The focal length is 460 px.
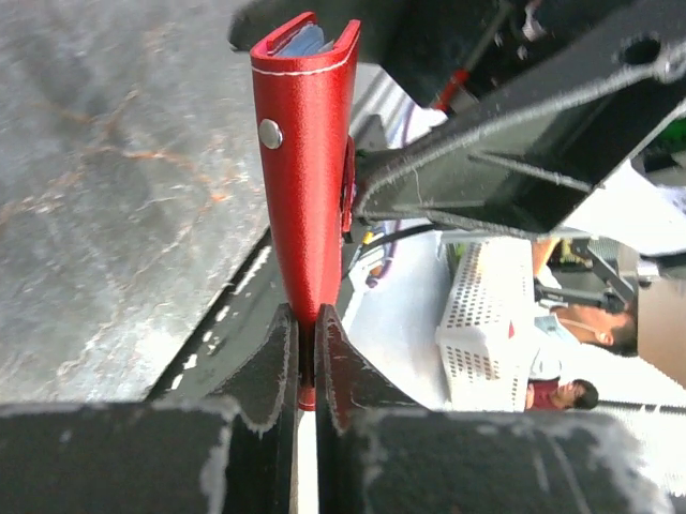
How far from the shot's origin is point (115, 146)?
0.185 meters

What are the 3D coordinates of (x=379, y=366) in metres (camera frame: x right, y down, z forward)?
(0.037, 0.113, 0.478)

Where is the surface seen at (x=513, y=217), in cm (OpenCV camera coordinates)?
(5.8, -1.3, 16.1)

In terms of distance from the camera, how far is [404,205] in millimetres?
135

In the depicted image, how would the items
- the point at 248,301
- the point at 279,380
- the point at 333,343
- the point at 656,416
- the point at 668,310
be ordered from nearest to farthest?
1. the point at 279,380
2. the point at 333,343
3. the point at 248,301
4. the point at 668,310
5. the point at 656,416

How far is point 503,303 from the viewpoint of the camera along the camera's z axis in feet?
2.246

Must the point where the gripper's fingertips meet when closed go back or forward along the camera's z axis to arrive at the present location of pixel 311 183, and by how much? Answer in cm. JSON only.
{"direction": "back", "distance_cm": 4.1}

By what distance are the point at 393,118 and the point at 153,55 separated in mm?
386

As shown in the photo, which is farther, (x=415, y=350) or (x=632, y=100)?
(x=415, y=350)

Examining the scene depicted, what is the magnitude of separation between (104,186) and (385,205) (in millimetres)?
118

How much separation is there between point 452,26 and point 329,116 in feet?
0.372

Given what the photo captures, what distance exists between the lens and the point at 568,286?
4.912 ft

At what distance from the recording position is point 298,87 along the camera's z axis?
96 millimetres

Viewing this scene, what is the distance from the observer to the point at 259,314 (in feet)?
0.916

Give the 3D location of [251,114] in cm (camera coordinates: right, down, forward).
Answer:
(-5.6, -8.7, 27.9)

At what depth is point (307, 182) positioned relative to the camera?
10.7 centimetres

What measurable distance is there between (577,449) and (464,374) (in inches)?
28.32

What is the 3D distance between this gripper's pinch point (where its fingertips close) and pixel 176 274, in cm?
9.6

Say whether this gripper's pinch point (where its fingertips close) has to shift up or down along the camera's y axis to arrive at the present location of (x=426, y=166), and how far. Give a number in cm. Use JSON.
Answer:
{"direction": "up", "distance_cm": 4.3}

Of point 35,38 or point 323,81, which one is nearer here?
point 323,81

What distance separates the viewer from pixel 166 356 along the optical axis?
208 millimetres

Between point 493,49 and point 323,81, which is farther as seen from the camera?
point 493,49

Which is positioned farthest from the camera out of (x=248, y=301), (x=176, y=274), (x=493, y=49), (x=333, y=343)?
(x=248, y=301)

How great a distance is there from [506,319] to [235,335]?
49.3 centimetres

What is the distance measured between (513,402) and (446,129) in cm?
66.1

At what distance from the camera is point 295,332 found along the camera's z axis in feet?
0.390

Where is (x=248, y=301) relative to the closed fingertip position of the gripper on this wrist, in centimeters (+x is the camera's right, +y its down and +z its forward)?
(-4.5, 0.7, 12.0)
